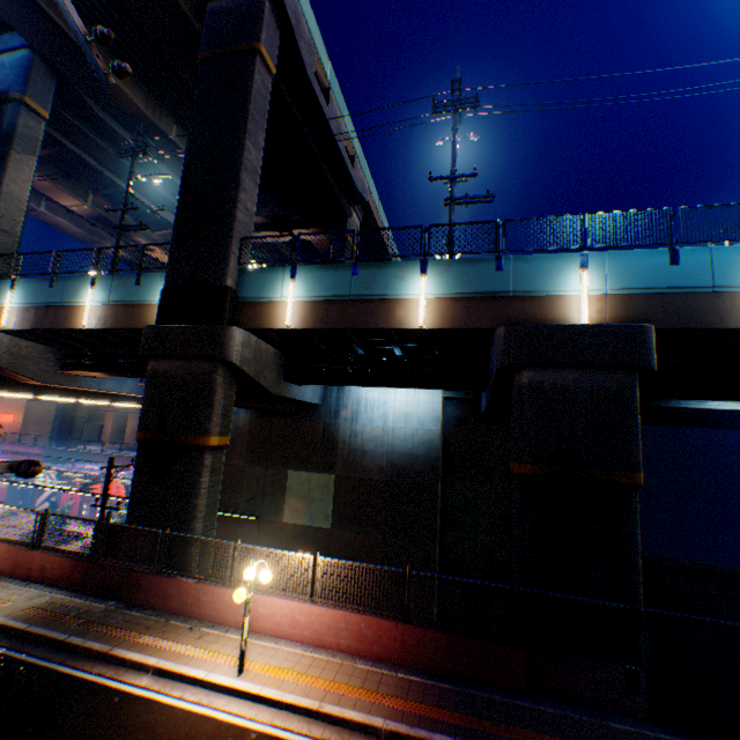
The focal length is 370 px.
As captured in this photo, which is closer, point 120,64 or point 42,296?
point 120,64

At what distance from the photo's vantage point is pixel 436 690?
8406 millimetres

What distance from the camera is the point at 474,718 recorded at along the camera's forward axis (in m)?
7.65

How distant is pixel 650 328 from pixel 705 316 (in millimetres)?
1977

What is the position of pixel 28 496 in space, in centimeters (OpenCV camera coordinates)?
(-3867, 1433, 4188)

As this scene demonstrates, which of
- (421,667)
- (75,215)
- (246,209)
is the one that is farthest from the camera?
(75,215)

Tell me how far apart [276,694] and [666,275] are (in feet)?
49.8

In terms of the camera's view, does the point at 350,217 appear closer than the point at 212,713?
No

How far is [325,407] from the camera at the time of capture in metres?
22.6

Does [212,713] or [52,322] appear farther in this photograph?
[52,322]

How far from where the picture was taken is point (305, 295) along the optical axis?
14.2 metres

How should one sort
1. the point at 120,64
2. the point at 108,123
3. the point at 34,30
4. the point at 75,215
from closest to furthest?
the point at 120,64 < the point at 34,30 < the point at 108,123 < the point at 75,215

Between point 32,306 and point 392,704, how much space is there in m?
21.7

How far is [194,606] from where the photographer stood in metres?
10.7

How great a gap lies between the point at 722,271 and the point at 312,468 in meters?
19.9

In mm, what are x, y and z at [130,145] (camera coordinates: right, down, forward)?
(-16454, -15423, 25375)

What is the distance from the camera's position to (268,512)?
880 inches

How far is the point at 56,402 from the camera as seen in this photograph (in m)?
53.3

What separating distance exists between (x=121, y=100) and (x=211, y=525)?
83.0 feet

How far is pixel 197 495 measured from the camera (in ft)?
43.4

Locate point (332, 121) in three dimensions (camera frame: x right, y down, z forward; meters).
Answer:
(-2.34, -15.42, 23.00)

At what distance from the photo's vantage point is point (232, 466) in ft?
76.9

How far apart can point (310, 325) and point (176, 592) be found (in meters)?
9.46
